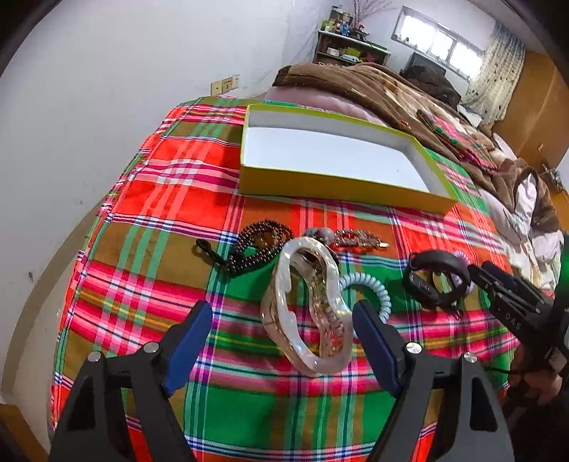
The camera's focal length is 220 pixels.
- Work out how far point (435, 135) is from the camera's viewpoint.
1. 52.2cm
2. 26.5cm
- 1.
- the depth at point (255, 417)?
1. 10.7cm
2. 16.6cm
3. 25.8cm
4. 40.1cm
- 1.
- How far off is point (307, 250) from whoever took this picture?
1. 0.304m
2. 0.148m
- 2.
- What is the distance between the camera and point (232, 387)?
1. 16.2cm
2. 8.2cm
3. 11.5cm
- 3.
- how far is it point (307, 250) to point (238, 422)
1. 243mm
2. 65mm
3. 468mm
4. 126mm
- 4.
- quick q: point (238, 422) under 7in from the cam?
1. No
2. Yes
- 2.
